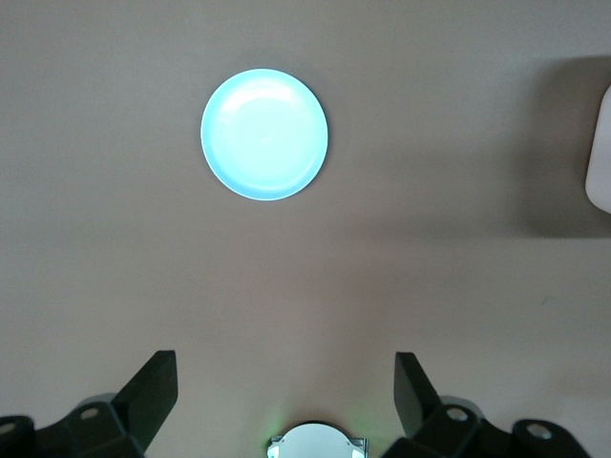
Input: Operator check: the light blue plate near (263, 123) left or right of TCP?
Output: Left
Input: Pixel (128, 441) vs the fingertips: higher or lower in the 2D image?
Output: Lower
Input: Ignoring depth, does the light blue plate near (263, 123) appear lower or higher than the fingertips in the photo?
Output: Higher
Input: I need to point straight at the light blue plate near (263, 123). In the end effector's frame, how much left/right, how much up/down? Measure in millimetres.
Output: 55mm left, 188mm up
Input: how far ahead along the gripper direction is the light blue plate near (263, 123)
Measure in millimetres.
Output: 393mm
